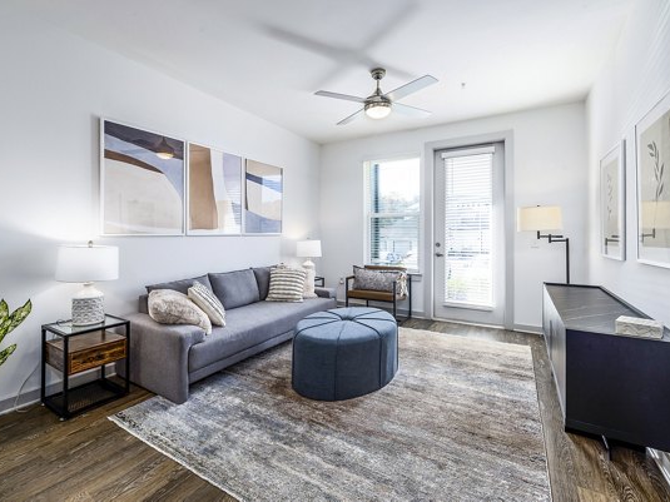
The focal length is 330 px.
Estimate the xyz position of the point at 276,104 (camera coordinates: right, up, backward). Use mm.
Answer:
(-725, 1788, -4019)

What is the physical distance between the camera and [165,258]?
328 centimetres

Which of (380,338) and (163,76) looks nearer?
(380,338)

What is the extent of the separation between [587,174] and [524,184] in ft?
2.10

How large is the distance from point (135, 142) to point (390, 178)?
363 centimetres

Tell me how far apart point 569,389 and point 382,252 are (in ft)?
12.0

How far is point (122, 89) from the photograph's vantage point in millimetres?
2884

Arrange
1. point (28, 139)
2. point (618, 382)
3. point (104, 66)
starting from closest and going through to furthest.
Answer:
1. point (618, 382)
2. point (28, 139)
3. point (104, 66)

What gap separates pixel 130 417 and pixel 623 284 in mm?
3711

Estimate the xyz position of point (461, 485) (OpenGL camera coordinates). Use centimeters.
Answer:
(63, -117, -168)

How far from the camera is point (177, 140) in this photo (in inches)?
131

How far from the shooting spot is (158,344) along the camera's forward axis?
2.48 meters

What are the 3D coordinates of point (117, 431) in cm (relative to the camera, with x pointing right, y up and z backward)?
(-140, -115, -207)

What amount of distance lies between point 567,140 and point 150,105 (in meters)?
4.68

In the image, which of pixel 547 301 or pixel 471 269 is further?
pixel 471 269

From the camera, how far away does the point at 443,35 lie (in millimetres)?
2672

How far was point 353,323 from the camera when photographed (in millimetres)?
2867

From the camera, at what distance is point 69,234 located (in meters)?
2.55

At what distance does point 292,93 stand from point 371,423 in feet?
11.0

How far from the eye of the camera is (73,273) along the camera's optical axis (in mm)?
2240

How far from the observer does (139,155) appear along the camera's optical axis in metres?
3.00

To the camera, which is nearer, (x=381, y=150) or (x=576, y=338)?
(x=576, y=338)

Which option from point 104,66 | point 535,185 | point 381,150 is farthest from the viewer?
point 381,150
